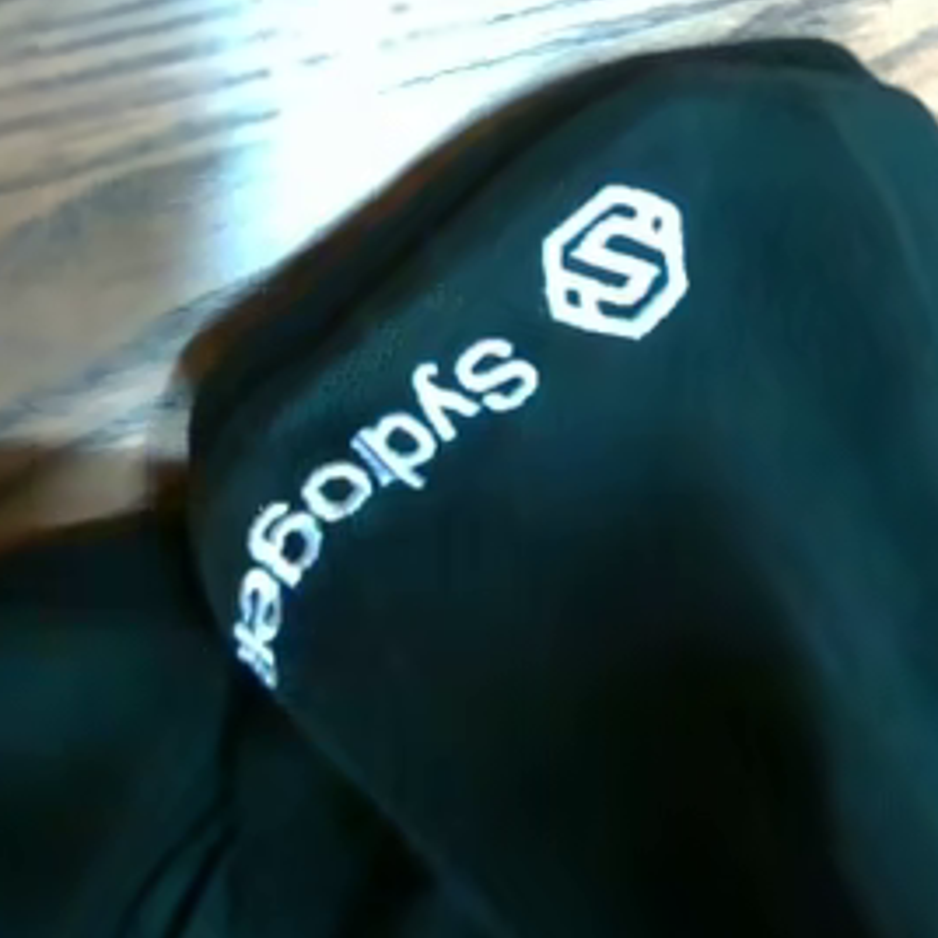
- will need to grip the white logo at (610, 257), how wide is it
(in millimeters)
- 17 millimeters
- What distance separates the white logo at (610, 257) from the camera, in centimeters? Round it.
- 14 centimeters
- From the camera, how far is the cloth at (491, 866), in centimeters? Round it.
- 14 centimeters
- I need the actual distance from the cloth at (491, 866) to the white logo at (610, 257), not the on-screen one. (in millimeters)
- 77 millimeters
